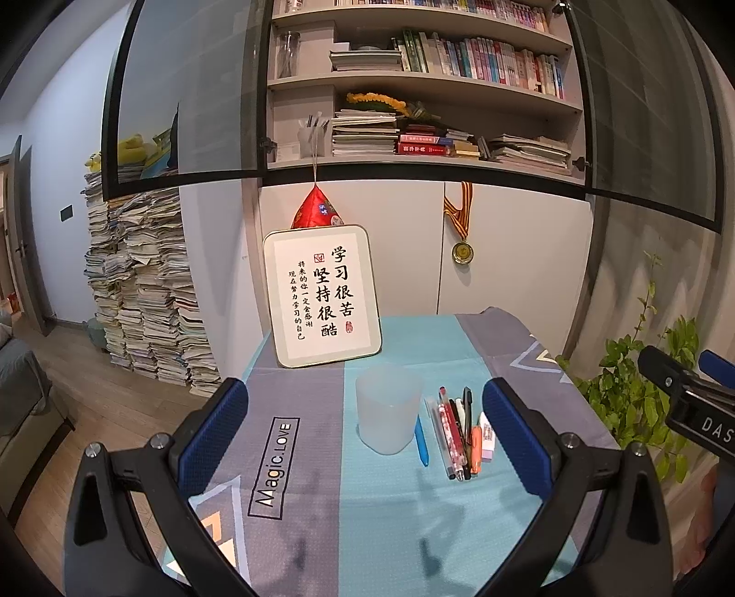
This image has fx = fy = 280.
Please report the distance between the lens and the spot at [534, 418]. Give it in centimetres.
roughly 7.6 centimetres
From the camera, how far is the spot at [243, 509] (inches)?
roughly 8.8 inches
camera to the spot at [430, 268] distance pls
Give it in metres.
roughly 0.790 metres
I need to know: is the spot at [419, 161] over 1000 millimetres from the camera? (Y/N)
N
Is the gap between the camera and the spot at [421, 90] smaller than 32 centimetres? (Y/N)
N
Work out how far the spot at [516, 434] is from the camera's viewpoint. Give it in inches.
roughly 3.1 inches
